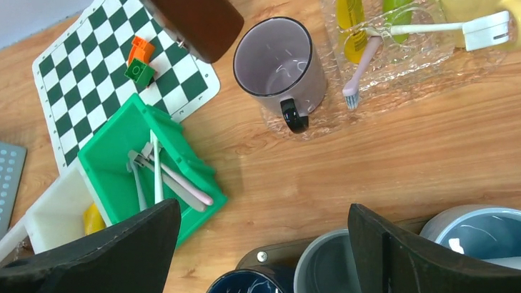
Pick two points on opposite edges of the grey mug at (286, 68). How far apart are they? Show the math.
True size ≈ 11.4 cm
Opposite edges: (245, 33), (322, 99)
Size in pixels = √((322 - 245)² + (99 - 33)²) = 101 px
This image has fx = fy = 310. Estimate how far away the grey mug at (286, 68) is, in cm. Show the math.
Depth = focal length · true size / size in pixels = 310 · 11.4 / 101 = 35.0 cm
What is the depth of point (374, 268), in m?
0.11
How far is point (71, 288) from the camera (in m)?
0.07
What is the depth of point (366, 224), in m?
0.12
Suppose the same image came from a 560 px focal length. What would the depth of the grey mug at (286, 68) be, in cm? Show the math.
Depth = focal length · true size / size in pixels = 560 · 11.4 / 101 = 63.2 cm
